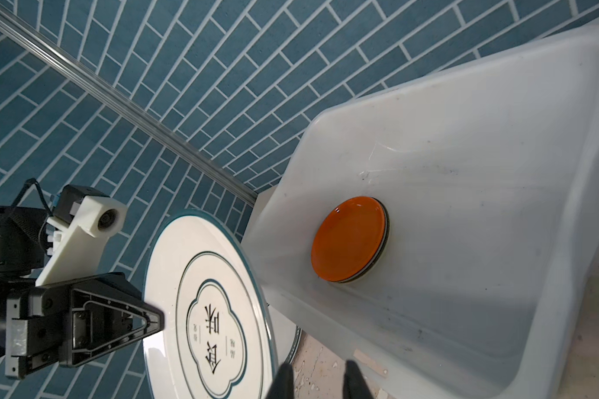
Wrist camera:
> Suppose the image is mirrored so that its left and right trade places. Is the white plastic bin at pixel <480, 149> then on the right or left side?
Left
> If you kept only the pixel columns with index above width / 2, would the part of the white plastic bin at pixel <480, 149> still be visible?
Yes
